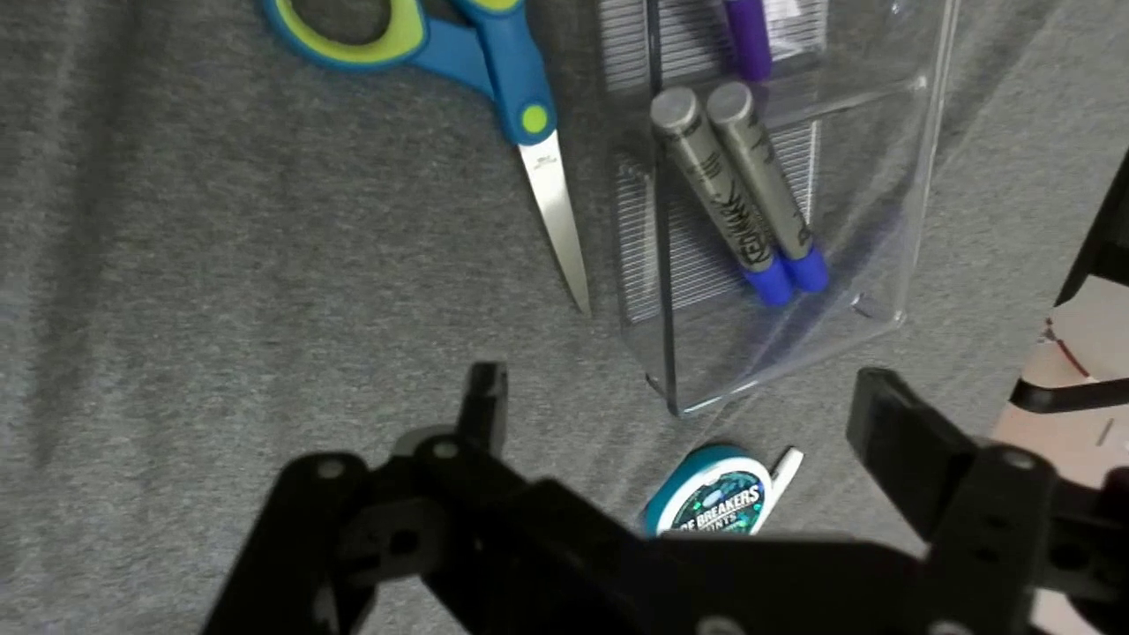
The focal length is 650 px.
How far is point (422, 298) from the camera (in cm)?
26.3
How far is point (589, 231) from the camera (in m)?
0.28
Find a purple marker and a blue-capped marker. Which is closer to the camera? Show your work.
Purple marker: pixel (754, 58), depth: about 25.6 cm
Blue-capped marker: pixel (680, 122), depth: about 19.1 cm
Depths: 19.1 < 25.6
Answer: blue-capped marker
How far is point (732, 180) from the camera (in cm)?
22.5
